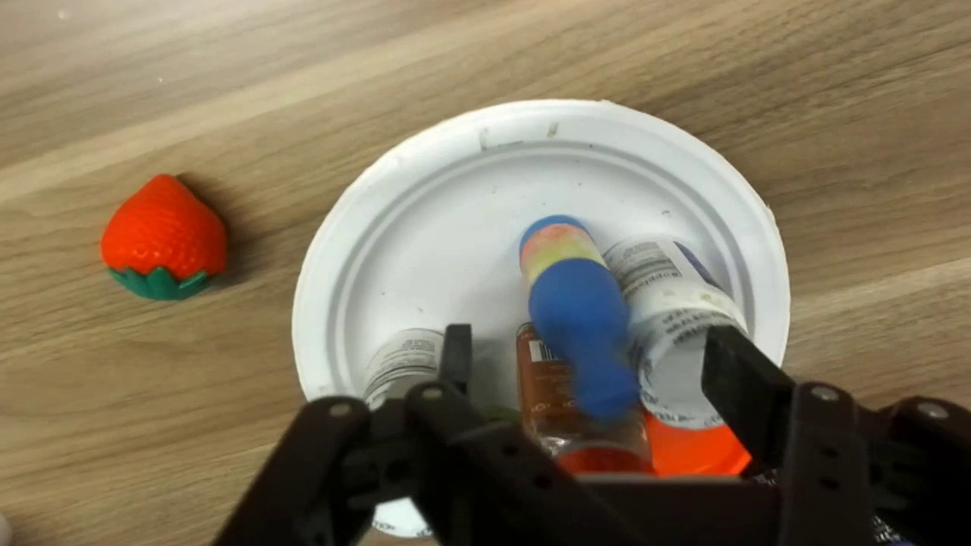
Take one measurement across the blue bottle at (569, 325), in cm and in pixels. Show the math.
Real size ~ 3.0 cm
Opposite edges: (540, 339), (623, 300)
Apparent size = sqrt((623 - 540)**2 + (339 - 300)**2) = 92 px
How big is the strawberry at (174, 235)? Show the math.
Real size ~ 4.2 cm
Opposite edges: (124, 286), (206, 204)
Apparent size = sqrt((206 - 124)**2 + (286 - 204)**2) = 116 px
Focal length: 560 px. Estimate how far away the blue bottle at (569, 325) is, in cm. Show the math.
Distance = focal length * real size / apparent size = 560 * 3.0 / 92 = 18.3 cm
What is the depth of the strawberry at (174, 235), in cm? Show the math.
Distance = focal length * real size / apparent size = 560 * 4.2 / 116 = 20.3 cm
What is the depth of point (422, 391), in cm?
11.9
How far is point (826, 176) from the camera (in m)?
0.24
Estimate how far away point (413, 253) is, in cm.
24.5
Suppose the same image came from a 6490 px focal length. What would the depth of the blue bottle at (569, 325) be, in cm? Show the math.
Distance = focal length * real size / apparent size = 6490 * 3.0 / 92 = 211.6 cm
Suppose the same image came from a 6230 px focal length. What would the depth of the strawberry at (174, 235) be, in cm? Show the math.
Distance = focal length * real size / apparent size = 6230 * 4.2 / 116 = 225.6 cm
